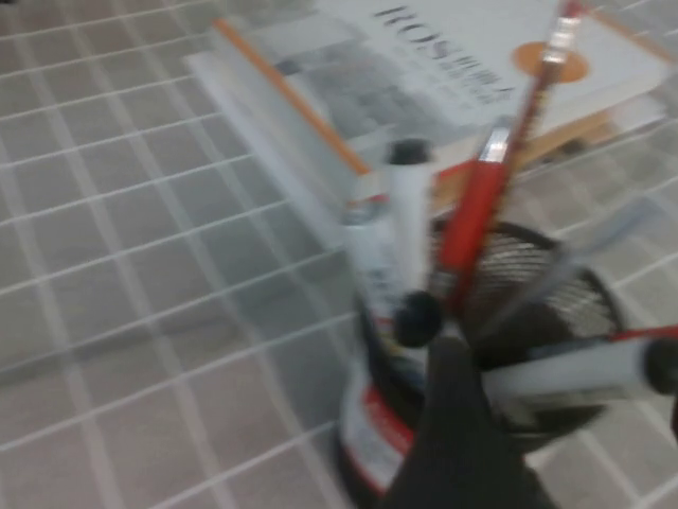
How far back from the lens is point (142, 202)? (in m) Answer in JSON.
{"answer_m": 0.377}
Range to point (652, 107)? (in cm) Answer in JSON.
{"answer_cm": 48.4}
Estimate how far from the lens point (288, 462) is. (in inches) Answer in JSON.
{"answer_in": 10.9}
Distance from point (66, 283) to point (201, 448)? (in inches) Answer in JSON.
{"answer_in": 4.7}
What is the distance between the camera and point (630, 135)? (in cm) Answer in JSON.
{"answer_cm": 46.1}
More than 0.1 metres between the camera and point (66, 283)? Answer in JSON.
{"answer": true}
